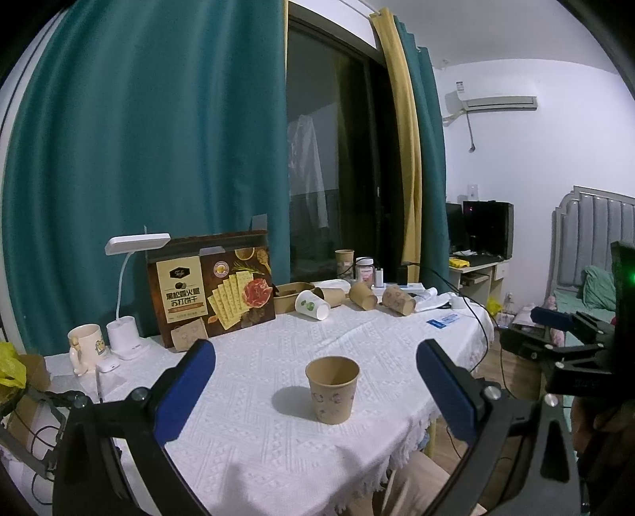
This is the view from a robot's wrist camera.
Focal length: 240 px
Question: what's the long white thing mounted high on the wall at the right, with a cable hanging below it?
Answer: It's a wall-mounted air conditioner.

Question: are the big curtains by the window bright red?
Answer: No, they're teal with yellow panels.

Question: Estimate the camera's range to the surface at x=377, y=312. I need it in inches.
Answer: The surface at x=377, y=312 sits about 27.6 in away.

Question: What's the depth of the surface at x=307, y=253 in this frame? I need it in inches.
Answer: Close to 67.2 in.

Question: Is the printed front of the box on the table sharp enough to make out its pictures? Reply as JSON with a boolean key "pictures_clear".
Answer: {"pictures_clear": true}

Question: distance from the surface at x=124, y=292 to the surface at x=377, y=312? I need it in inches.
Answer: Roughly 28.9 in.

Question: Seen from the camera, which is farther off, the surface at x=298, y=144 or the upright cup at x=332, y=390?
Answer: I think the surface at x=298, y=144.

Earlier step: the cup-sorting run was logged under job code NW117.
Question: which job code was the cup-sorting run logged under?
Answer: It was logged under job code NW117.

